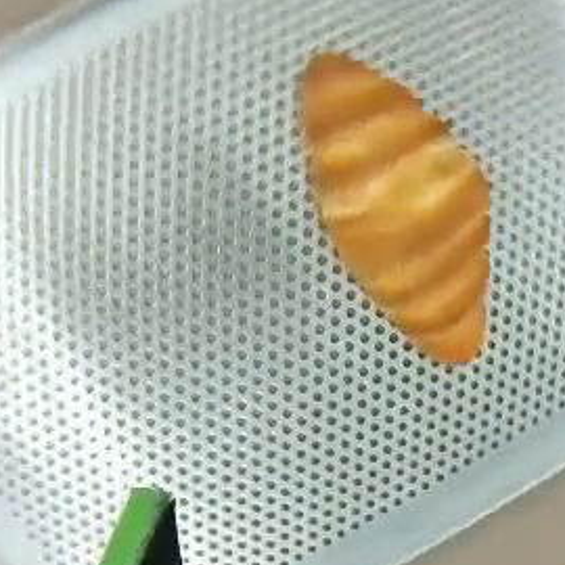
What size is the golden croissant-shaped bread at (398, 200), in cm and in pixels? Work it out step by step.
True size ≈ 12.4 cm
Edge pixels: (300, 81), (485, 305)
Size in the image = √((485 - 300)² + (305 - 81)²) = 291 px
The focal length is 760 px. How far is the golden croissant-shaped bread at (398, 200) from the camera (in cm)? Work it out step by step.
Distance = focal length × true size / size in the image = 760 × 12.4 / 291 = 32.4 cm
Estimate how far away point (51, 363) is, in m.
0.318
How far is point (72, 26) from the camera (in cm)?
29.3
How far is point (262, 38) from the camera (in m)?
0.317
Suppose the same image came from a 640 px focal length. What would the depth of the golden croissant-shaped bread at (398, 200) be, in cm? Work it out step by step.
Distance = focal length × true size / size in the image = 640 × 12.4 / 291 = 27.3 cm
